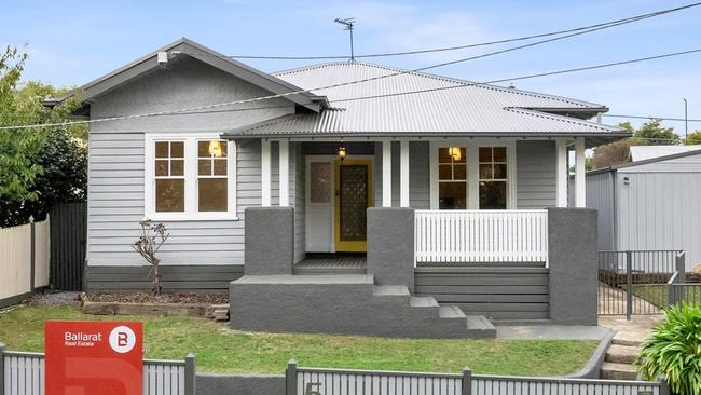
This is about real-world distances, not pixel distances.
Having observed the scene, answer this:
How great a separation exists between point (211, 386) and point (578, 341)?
5.87 meters

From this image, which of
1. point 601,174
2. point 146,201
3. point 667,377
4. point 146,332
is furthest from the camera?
point 601,174

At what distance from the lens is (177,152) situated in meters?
13.5

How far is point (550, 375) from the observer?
8602mm

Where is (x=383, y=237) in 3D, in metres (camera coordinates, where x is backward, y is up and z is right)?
(-12.15, -0.74, 0.61)

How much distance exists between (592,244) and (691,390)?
5.13 m

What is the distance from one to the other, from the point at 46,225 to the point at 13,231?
4.93 ft

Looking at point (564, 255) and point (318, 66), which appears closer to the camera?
point (564, 255)

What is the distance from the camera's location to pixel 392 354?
9.59 meters

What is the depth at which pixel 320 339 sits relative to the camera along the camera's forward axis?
10.6 m

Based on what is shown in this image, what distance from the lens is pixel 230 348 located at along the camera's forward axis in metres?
9.81

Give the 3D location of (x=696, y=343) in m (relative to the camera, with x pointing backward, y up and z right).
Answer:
(-7.24, -1.60, 3.79)

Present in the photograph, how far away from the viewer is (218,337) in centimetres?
1050

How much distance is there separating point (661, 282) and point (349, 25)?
1126 cm

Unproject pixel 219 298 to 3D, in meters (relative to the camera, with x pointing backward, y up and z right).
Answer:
(-13.05, -1.99, -2.59)

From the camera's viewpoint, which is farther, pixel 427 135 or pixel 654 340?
pixel 427 135

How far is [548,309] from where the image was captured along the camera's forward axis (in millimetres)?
12055

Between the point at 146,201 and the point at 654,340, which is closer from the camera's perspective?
the point at 654,340

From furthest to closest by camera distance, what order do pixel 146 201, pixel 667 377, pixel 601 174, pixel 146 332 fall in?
pixel 601 174, pixel 146 201, pixel 146 332, pixel 667 377

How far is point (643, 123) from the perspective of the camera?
7138cm

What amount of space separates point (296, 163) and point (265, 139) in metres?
1.32

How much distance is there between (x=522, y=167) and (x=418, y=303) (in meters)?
4.67

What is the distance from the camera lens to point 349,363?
29.5 feet
